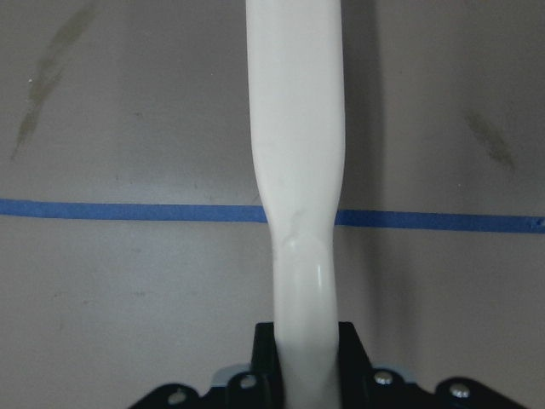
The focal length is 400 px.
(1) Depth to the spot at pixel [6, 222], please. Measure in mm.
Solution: 246 mm
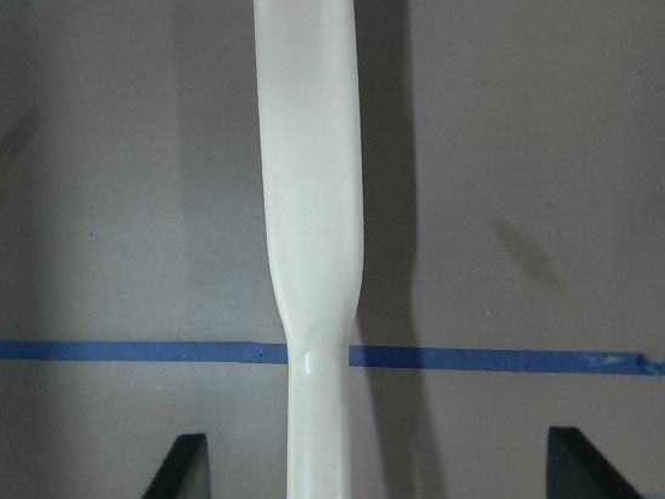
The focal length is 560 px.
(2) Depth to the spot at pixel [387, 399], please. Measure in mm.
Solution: 260 mm
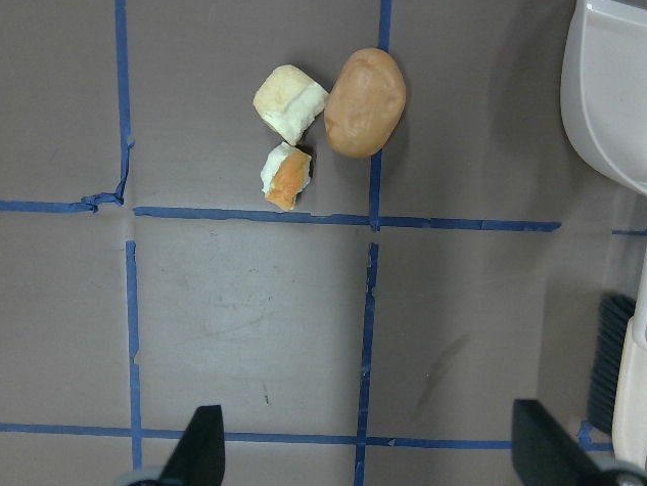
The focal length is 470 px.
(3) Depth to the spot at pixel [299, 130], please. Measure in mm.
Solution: 419 mm
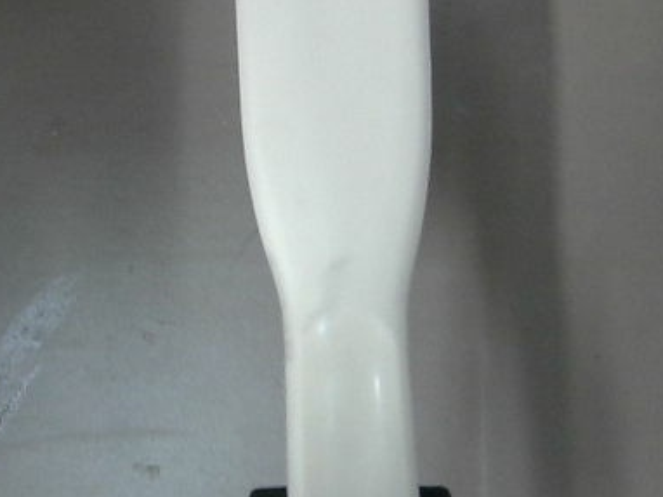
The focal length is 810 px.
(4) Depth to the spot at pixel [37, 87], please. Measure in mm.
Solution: 282 mm
